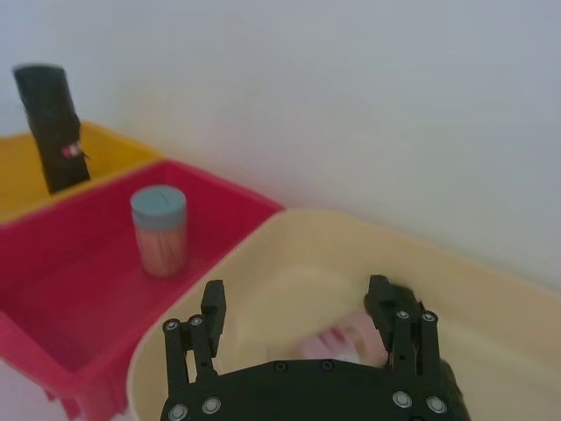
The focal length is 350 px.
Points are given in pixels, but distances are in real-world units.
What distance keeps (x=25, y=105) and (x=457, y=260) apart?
1.498 feet

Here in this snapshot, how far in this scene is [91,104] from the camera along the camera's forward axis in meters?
0.56

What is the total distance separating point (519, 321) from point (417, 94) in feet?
0.75

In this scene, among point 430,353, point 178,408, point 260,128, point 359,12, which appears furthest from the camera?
point 260,128

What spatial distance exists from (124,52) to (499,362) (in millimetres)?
576

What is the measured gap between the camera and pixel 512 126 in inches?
11.52

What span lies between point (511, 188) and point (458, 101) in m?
0.09

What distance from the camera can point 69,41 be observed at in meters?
0.52

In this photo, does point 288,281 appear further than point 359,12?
Yes

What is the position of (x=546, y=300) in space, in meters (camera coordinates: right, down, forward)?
(0.230, 0.079, 0.297)

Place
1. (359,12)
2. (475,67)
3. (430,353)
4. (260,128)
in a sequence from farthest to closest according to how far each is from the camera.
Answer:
1. (260,128)
2. (359,12)
3. (475,67)
4. (430,353)

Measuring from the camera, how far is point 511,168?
306 millimetres

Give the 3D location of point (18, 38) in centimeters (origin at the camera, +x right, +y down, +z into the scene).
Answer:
(-44.9, -29.4, 58.8)

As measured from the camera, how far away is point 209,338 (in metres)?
0.14

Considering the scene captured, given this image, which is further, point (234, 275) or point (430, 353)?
point (234, 275)

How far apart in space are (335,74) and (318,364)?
0.30 meters

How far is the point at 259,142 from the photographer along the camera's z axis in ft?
1.40

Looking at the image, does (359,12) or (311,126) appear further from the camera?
(311,126)

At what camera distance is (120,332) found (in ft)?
0.97

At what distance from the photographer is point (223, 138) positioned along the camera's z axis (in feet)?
1.48

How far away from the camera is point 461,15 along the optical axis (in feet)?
0.91

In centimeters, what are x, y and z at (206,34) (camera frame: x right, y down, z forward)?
(-8.7, -20.4, 40.1)

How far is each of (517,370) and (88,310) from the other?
39.3cm
